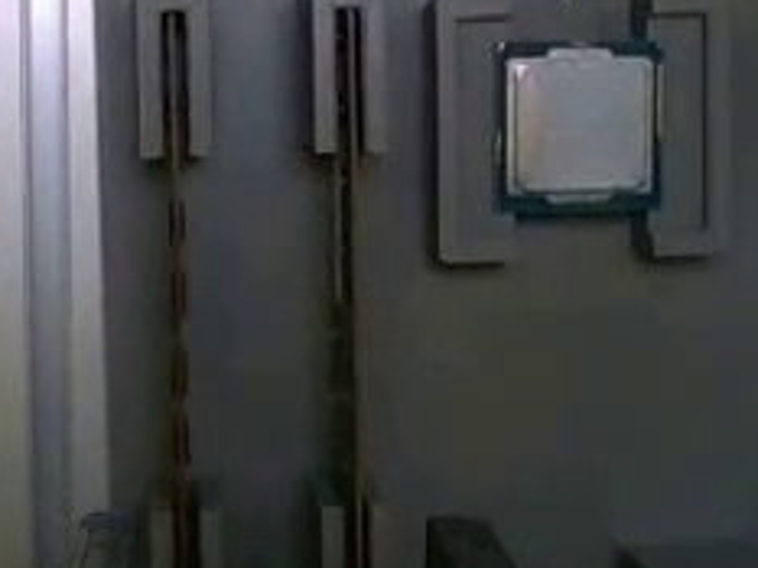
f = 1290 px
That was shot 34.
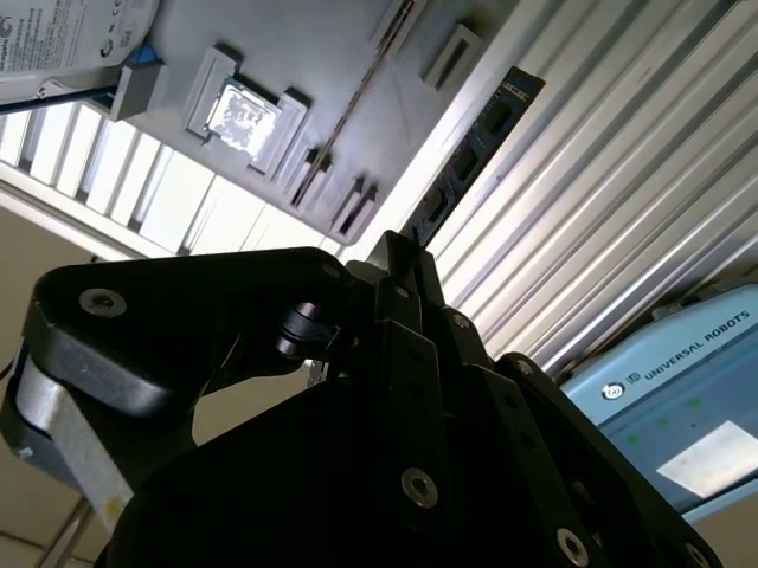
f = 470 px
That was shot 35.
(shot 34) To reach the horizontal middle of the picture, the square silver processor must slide left.
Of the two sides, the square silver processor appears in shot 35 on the left.
